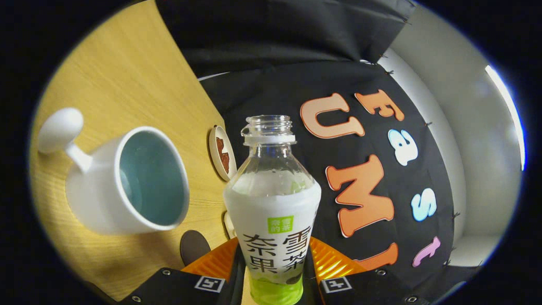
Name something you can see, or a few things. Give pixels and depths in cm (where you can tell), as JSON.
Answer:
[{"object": "white cup", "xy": [131, 181]}, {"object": "uncapped bottle", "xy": [272, 217], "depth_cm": 7.5}, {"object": "small round coaster", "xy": [222, 152]}, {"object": "wooden bench", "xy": [116, 77]}]

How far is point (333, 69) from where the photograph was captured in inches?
36.45

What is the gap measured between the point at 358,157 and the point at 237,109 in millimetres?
623

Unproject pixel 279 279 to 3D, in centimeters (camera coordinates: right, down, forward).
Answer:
(0.5, 10.3, 8.8)

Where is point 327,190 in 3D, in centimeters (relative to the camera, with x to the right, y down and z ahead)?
(21.7, 16.7, 61.6)

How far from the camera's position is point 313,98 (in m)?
0.824

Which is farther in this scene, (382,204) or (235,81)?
(235,81)

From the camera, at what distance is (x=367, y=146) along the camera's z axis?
2.291ft

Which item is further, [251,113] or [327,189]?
[251,113]

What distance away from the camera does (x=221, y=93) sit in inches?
33.68

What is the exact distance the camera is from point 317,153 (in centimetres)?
68.9

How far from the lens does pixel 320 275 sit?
70 millimetres

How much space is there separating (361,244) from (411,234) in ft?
1.070

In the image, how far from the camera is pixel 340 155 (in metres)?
0.679

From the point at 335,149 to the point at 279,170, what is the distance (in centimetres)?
66.1

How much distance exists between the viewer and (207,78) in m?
0.884

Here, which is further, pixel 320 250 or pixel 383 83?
pixel 383 83

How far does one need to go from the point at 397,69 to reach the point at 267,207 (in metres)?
1.872
